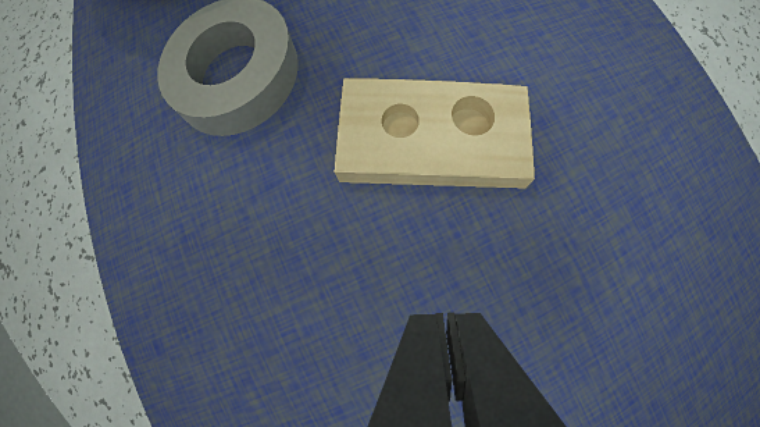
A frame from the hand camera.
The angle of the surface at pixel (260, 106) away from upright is 0 degrees.
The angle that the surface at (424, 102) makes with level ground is 0 degrees.
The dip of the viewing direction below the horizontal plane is 77 degrees.
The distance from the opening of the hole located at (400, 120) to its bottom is 7 mm.
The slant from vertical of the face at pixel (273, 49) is 90 degrees.
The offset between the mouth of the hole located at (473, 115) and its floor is 11 mm.
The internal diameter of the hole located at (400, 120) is 14 mm.
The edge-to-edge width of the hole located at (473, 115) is 17 mm.
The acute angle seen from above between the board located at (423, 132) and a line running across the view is 3 degrees.
